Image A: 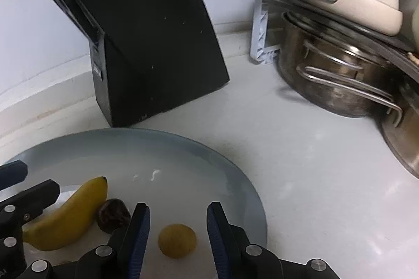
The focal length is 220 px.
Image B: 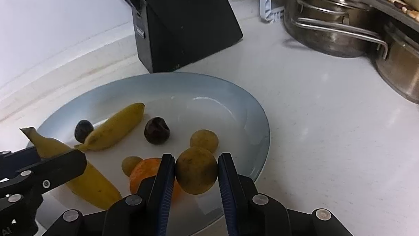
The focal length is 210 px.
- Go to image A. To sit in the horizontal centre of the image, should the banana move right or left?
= right
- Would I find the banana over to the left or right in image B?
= left
